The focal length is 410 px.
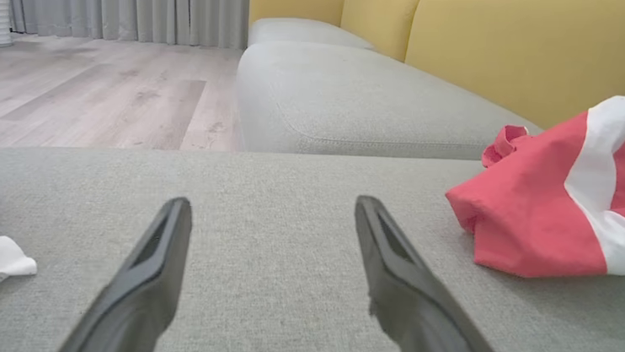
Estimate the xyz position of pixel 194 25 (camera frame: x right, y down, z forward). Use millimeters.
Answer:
(-1026, -1305, 3489)

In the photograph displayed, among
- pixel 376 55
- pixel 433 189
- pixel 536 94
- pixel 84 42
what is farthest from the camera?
pixel 84 42

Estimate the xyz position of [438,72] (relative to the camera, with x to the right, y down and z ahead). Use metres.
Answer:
(0.425, -0.353, 1.450)

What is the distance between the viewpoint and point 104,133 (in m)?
1.45

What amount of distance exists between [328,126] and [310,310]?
1.616 ft

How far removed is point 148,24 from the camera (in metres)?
3.41

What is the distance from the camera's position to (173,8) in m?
3.40

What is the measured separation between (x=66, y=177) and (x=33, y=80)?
2081 mm

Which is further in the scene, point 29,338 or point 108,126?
point 108,126

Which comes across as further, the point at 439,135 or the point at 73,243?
the point at 439,135

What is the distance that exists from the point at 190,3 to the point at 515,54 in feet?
9.99

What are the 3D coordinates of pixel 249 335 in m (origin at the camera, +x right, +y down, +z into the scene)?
(-0.035, 0.088, 0.224)

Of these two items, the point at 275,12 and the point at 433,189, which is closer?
the point at 433,189

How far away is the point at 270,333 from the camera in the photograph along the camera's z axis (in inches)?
9.00

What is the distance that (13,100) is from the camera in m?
1.68

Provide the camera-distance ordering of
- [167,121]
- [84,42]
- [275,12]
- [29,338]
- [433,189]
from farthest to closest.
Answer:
[84,42], [275,12], [167,121], [433,189], [29,338]

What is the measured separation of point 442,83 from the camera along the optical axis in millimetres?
1111

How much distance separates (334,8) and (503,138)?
102.76 inches

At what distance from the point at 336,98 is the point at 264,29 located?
154.3 cm

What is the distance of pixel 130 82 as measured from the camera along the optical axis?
217.7 centimetres

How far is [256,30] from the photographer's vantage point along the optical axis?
2287 millimetres

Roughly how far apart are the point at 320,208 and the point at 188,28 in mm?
3569

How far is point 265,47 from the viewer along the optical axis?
1.42 metres
